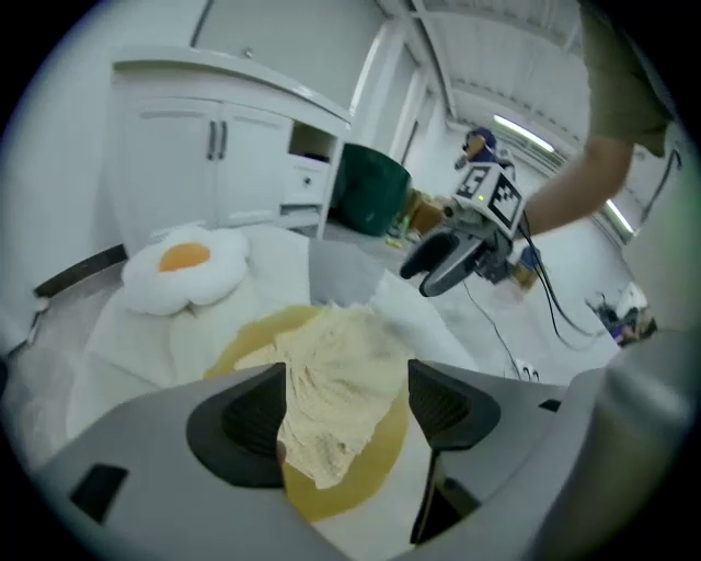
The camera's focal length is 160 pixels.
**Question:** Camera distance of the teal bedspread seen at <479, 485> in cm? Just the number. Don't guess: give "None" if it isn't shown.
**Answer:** None

